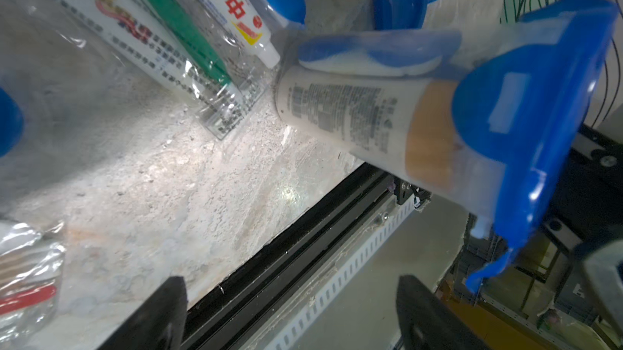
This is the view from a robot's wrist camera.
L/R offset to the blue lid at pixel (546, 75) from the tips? Around 8 cm to the right.
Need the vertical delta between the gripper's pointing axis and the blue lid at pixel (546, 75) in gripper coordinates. Roughly 7 cm up.
